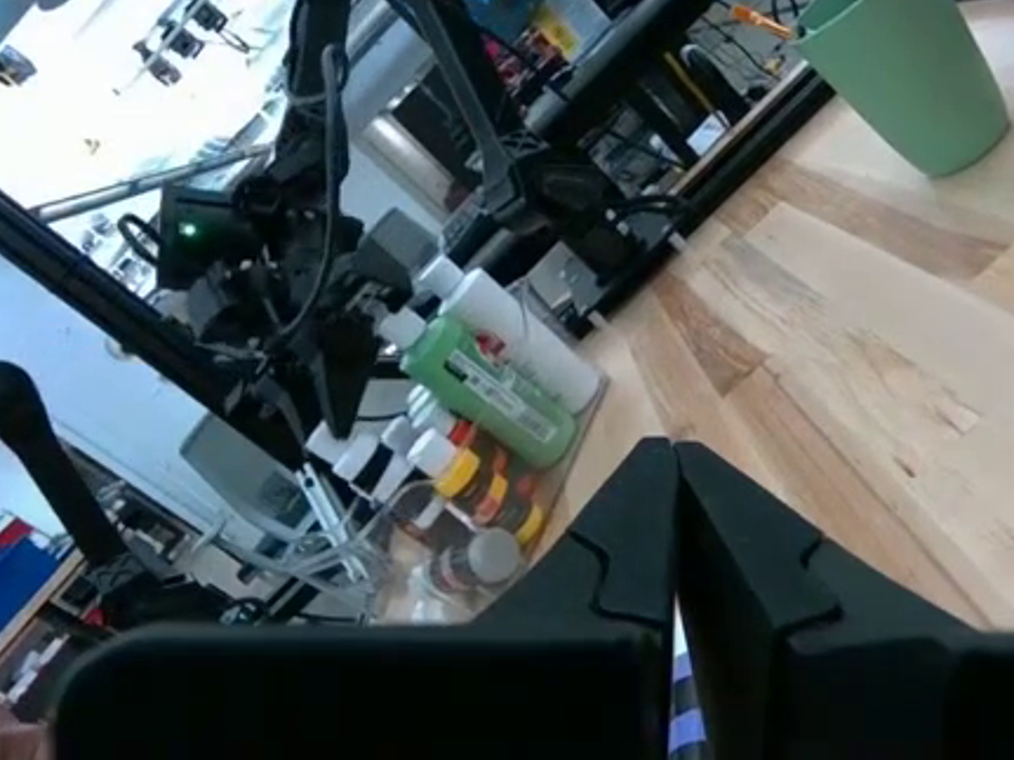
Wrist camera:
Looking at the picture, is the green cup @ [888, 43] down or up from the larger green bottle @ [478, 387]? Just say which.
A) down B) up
B
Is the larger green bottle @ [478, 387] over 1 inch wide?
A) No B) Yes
B
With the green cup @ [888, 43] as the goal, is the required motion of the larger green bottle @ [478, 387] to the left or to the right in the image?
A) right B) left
A
